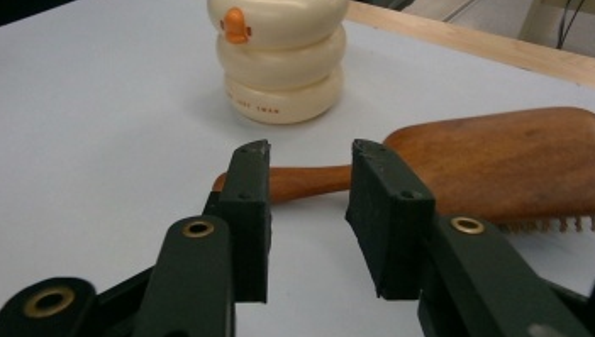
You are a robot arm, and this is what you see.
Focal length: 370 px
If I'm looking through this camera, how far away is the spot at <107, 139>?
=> 30.0 cm
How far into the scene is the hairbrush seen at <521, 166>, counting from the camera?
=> 19.9 cm
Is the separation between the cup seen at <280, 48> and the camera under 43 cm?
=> yep
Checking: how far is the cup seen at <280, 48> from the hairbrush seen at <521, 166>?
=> 16.4 cm
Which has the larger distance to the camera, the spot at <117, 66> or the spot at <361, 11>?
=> the spot at <361, 11>
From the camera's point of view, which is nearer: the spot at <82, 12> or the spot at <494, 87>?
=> the spot at <494, 87>
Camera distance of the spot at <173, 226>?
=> 7.3 cm
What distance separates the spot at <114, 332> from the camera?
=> 6.2 cm
